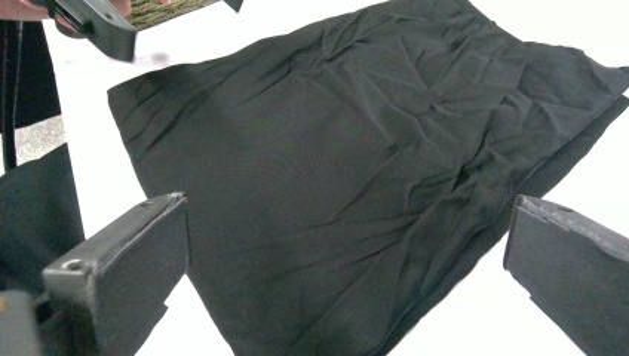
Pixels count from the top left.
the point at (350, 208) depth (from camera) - 16 centimetres.
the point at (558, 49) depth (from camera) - 21 centimetres.
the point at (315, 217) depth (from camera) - 16 centimetres.
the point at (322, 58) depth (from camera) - 23 centimetres.
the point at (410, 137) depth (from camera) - 18 centimetres.
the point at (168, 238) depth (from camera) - 8 centimetres.
